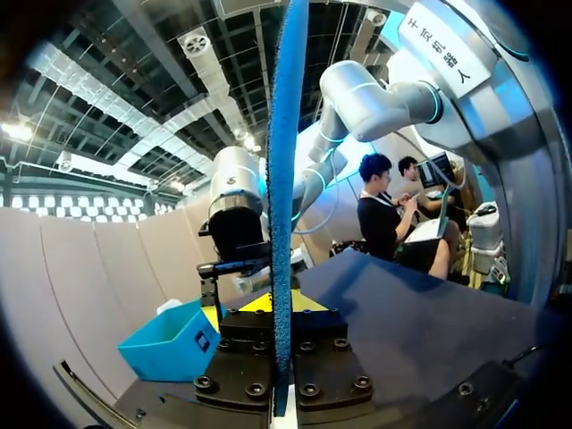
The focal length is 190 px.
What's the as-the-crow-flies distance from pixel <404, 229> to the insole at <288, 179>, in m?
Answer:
1.33 m.
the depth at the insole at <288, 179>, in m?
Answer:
0.05 m.
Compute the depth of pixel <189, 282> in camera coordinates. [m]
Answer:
2.28 m.
